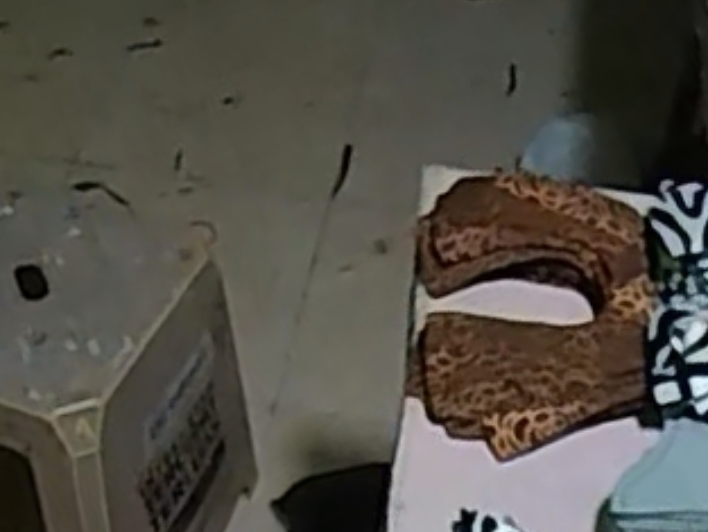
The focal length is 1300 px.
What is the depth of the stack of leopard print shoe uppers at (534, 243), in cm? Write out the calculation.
Edges: (510, 172), (510, 460)
Actual size ≈ 16.5 cm
Size in pixels = 460 - 172 = 288 px
Distance from the camera = focal length * actual size / size in pixels = 1300 * 16.5 / 288 = 74.5 cm
